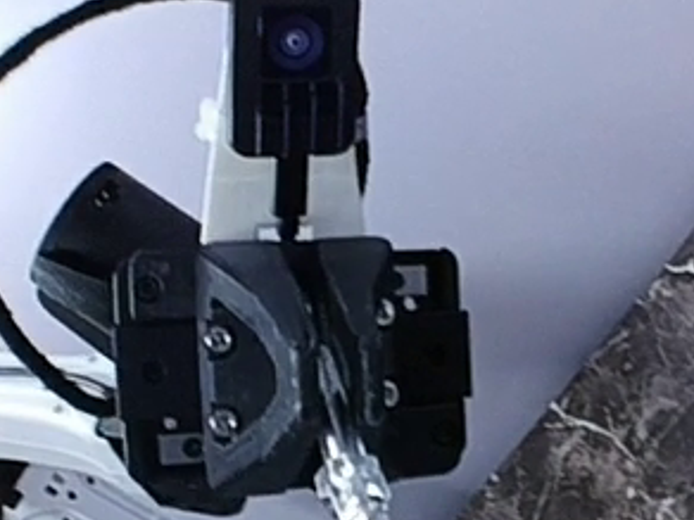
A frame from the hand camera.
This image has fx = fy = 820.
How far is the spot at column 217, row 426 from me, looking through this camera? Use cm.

20.4 cm

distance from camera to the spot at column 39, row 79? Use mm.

666 mm

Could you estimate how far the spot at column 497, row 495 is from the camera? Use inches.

26.8 in

